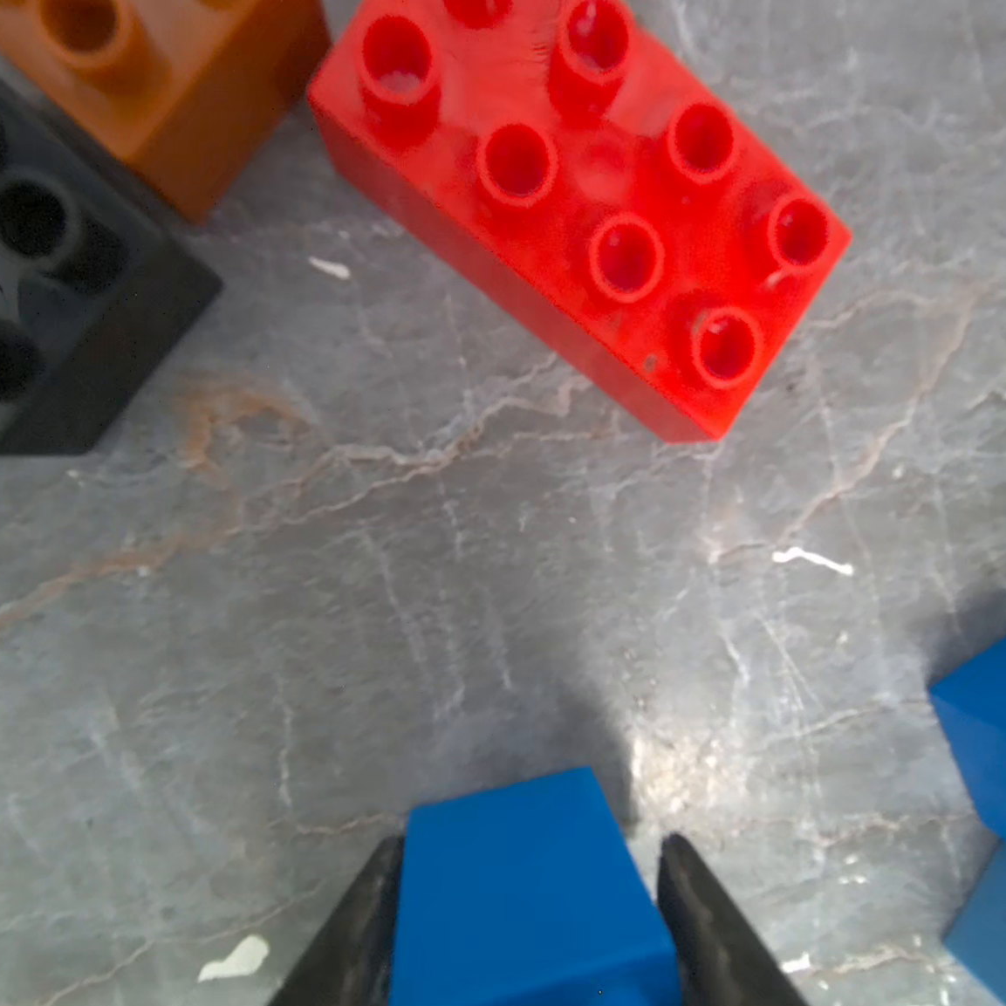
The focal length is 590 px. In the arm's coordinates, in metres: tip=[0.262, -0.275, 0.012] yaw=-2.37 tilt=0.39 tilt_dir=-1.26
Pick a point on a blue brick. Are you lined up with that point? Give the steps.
Blue brick: pixel (521, 934)
Spot straight below the gripper: (522, 834)
Error right in the image ≈ -0.005 m
Error up in the image ≈ 0.009 m, ignoring height (the point only appears below the landing spot because of the viewpoint)
Image right, in the arm's axes = (cos(yaw), sin(yaw)) = (cos(-2.37), sin(-2.37)) = (-0.717, -0.697)
Image up, in the arm's axes = (-sin(yaw), cos(yaw)) = (0.697, -0.717)
Move = error right × image right + error up × image up = -0.005 × (-0.717, -0.697) + 0.009 × (0.697, -0.717) = (0.010, -0.003) m
New position = tip + move = (0.262, -0.275) + (0.010, -0.003) = (0.272, -0.278) m
Distance to move = √(0.010² + (-0.003)²) = 0.010 m
Lined up (within 0.02 m)? 0.010 < 0.02, so yes
